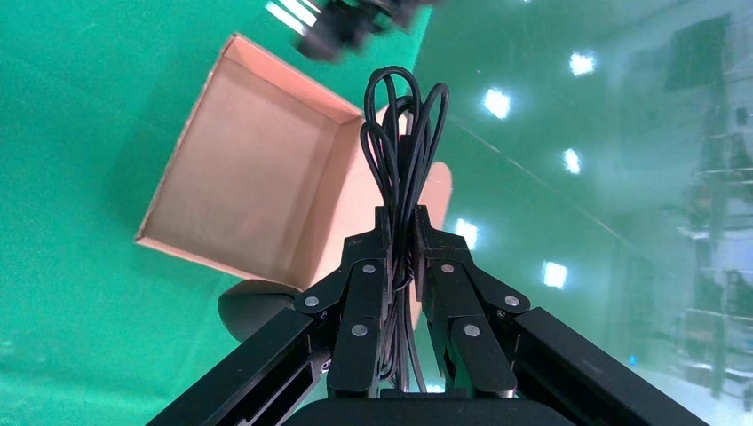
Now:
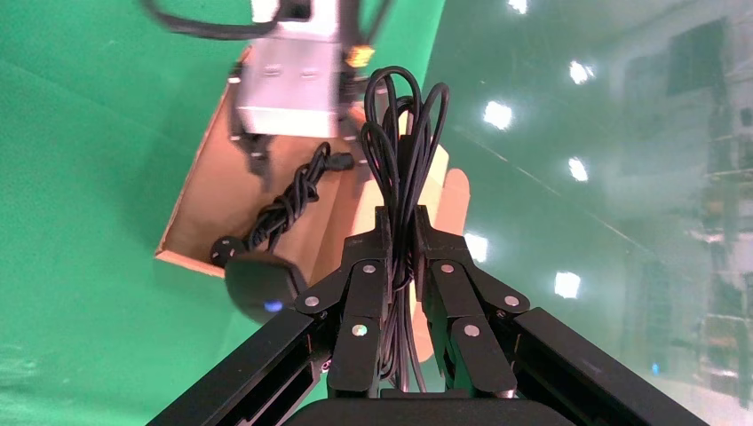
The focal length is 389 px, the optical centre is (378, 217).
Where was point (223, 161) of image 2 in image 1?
[205, 149]
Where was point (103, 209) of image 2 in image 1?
[82, 194]
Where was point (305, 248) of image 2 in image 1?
[286, 235]
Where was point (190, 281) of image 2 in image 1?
[169, 267]
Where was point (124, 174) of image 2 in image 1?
[104, 159]
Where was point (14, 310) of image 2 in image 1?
out of view
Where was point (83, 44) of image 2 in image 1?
[62, 26]
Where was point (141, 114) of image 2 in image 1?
[122, 99]
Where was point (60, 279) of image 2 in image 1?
[38, 261]
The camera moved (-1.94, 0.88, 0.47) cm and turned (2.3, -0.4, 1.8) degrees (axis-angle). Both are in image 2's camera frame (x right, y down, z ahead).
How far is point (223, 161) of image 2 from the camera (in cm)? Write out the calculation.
In image 1: (205, 149)
Lens distortion: small
Without the rotation = (205, 149) rotated by (-2.3, 0.4, -1.8) degrees = (207, 171)
Shift in x = 207 - 223 = -16 px
Pixels from centre = 207 - 378 = -171 px
Depth = (focal length · move right - pixels from centre · move ahead) / shift = (389 · (-1.94) - (-171) · 0.47) / (-16) = (-754.66 - (-80.37)) / (-16) = -674.29 / (-16) = 42.1 cm
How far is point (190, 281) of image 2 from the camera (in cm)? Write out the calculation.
In image 1: (169, 267)
Lens distortion: small
Without the rotation = (169, 267) rotated by (-2.3, 0.4, -1.8) degrees = (173, 289)
Shift in x = 173 - 190 = -17 px
Pixels from centre = 173 - 378 = -205 px
Depth = (focal length · move right - pixels from centre · move ahead) / shift = (389 · (-1.94) - (-205) · 0.47) / (-17) = (-754.66 - (-96.35)) / (-17) = -658.31 / (-17) = 38.7 cm
